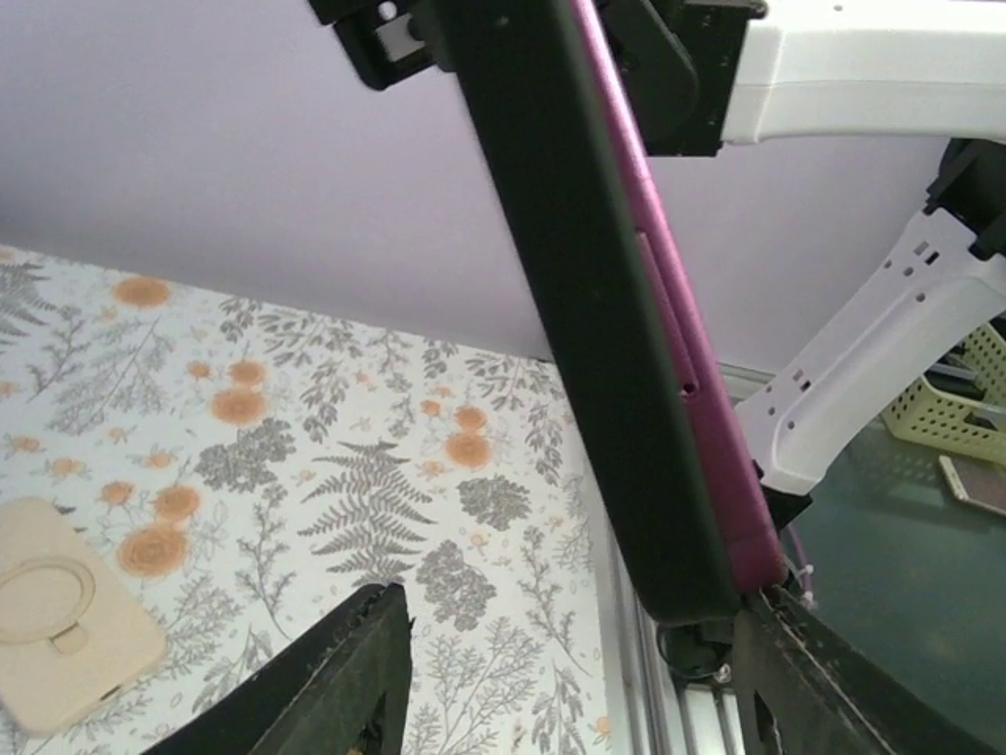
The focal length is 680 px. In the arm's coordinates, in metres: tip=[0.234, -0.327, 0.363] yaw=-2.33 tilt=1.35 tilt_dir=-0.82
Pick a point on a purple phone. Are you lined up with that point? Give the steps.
Purple phone: pixel (717, 433)
Where the gripper would land if lowered vertically: (574, 621)
Gap right in the picture ≈ 0.005 m
Gap up in the picture ≈ -0.001 m
Picture right, in the arm's axes = (cos(yaw), sin(yaw)) = (cos(-2.33), sin(-2.33)) = (-0.688, -0.725)
Picture up, in the arm's axes = (-sin(yaw), cos(yaw)) = (0.725, -0.688)
Move = gap right · picture right + gap up · picture up = 0.005 · (-0.688, -0.725) + (-0.001) · (0.725, -0.688) = (-0.004, -0.003) m
New position = tip + move = (0.234, -0.327) + (-0.004, -0.003) = (0.230, -0.330) m
Distance to move = √((-0.004)² + (-0.003)²) = 0.005 m
Lined up (within 0.02 m)? 0.005 < 0.02, so yes
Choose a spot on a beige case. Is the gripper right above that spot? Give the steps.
Beige case: pixel (55, 633)
Where the gripper would land if lowered vertically: (574, 621)
Gap right in the picture ≈ -0.210 m
Gap up in the picture ≈ 0.156 m
Picture right, in the arm's axes = (cos(yaw), sin(yaw)) = (cos(-2.33), sin(-2.33)) = (-0.688, -0.725)
Picture up, in the arm's axes = (-sin(yaw), cos(yaw)) = (0.725, -0.688)
Move = gap right · picture right + gap up · picture up = -0.210 · (-0.688, -0.725) + 0.156 · (0.725, -0.688) = (0.258, 0.045) m
New position = tip + move = (0.234, -0.327) + (0.258, 0.045) = (0.492, -0.282) m
Distance to move = √(0.258² + 0.045²) = 0.262 m
Lined up (within 0.02 m)? 0.262 ≥ 0.02, so no
